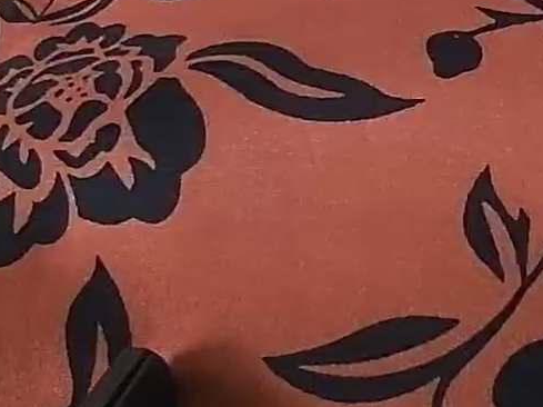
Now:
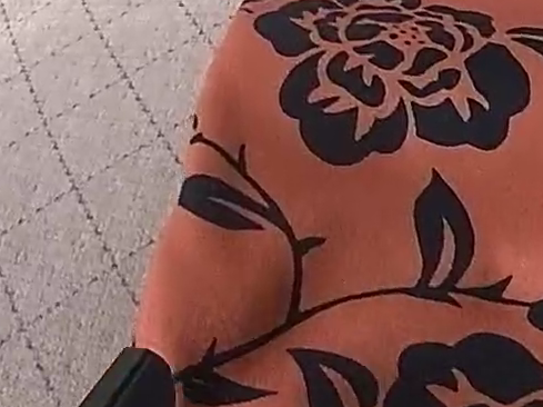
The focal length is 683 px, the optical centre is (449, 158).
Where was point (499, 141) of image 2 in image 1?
[170, 210]
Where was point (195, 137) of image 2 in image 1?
out of view
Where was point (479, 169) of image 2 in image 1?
[146, 251]
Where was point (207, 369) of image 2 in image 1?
out of view
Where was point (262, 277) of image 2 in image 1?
out of view
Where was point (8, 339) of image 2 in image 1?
out of view
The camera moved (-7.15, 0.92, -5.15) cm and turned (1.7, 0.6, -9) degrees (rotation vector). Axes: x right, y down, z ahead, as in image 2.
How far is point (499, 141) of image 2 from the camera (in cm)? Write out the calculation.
Same point in image 1: (170, 210)
Lens distortion: too large to triangulate
Estimated depth ~ 17.6 cm
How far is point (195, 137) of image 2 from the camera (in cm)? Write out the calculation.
Same point in image 1: out of view, so can't triangulate
Estimated depth ~ 16.3 cm
